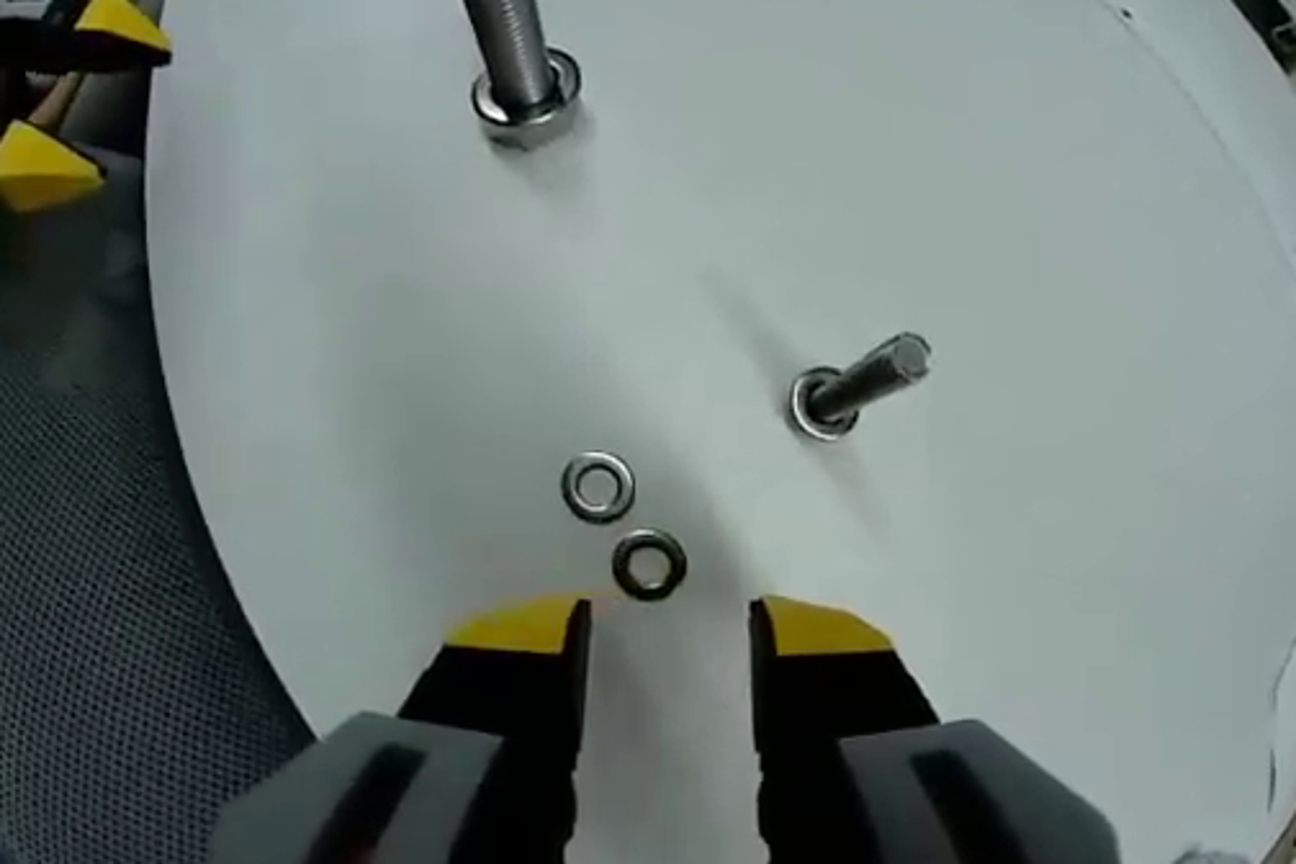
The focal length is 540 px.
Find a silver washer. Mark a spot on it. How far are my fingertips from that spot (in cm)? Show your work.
Where the fingertips would meet: pixel (687, 590), depth ~ 12.8 cm
Silver washer: pixel (597, 461), depth ~ 14.5 cm
Ahead = object depth - fingertip depth = 14.5 - 12.8 = 1.7 cm
Right of the fingertips ~ -2.3 cm
Down from the fingertips ~ -3.0 cm
Total distance = sqrt(ahead**2 + right**2 + down**2) = sqrt(1.7**2 + (-2.3)**2 + (-3.0)**2) = 4.1 cm
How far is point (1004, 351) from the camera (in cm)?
15.0
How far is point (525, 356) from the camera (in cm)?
15.2
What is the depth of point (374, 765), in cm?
5.1
